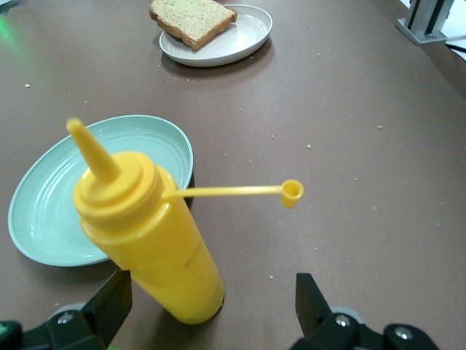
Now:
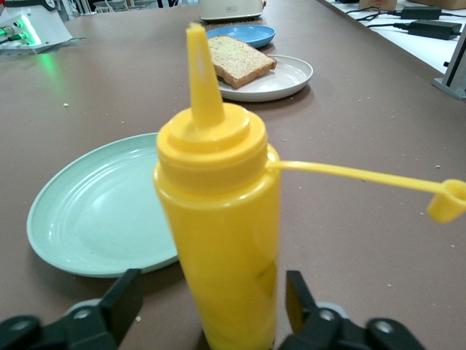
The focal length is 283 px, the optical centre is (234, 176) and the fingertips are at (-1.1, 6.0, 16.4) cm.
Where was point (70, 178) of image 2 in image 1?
[42, 173]
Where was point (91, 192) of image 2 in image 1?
[63, 184]
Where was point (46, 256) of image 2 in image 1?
[30, 253]
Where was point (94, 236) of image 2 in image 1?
[71, 226]
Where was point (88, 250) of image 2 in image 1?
[68, 240]
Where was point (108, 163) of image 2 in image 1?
[75, 153]
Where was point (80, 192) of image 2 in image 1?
[53, 185]
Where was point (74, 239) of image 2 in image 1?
[54, 231]
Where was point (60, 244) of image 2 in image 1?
[42, 238]
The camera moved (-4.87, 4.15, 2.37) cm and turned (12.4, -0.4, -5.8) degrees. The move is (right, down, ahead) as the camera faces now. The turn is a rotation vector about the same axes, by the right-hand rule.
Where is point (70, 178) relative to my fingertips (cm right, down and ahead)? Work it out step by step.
Same point in image 1: (42, 173)
Lens distortion: small
Without the rotation = (42, 173) rotated by (-12.4, 0.4, 5.8) degrees = (40, 215)
Parallax in y = 215 - 178 = 37 px
Pixels from centre = 215 - 176 = 39 px
Depth = (focal length * move down - pixels from centre * move ahead) / parallax = (283 * 4.15 - 39 * 2.37) / 37 = (1174.45 - 92.43) / 37 = 1082.02 / 37 = 29.2 cm
Right of the camera ~ -17.1 cm
Down from the camera ~ 0.2 cm
Offset = (right, down, depth) - fingertips = (-17.1, 0.2, 29.2) - (-1.1, 6.0, 16.4) = (-16.0, -5.8, 12.8) cm
Between the fingers? no
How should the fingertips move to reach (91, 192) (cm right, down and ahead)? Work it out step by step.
Same point in image 1: (63, 184)
Lens distortion: small
Without the rotation = (63, 184) rotated by (-12.4, 0.4, 5.8) degrees = (59, 228)
Parallax in y = 228 - 192 = 36 px
Pixels from centre = 228 - 176 = 52 px
Depth = (focal length * move down - pixels from centre * move ahead) / parallax = (283 * 4.15 - 52 * 2.37) / 36 = (1174.45 - 123.24) / 36 = 1051.21 / 36 = 29.2 cm
Right of the camera ~ -15.0 cm
Down from the camera ~ 1.7 cm
Offset = (right, down, depth) - fingertips = (-15.0, 1.7, 29.2) - (-1.1, 6.0, 16.4) = (-13.9, -4.3, 12.8) cm
Between the fingers? no
